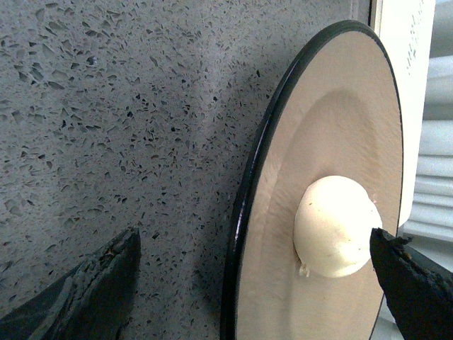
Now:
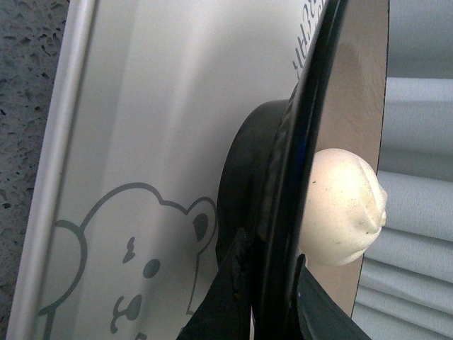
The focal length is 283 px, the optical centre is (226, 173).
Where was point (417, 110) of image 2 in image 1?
out of view
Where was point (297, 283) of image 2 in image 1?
on the gripper
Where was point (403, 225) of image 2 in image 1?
out of view
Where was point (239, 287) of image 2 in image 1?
on the gripper
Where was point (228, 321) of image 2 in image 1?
on the gripper
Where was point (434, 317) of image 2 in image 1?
out of view
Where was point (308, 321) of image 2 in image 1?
on the gripper
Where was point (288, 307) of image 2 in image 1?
on the gripper
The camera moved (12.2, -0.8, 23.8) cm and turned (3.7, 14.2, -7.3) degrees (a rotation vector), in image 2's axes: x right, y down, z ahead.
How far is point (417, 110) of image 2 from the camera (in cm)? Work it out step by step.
In image 1: out of view, so can't triangulate
Depth ≈ 28.8 cm
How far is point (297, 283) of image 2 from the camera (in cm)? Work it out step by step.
In image 1: it moves with the camera, so can't triangulate
Depth ≈ 7.1 cm
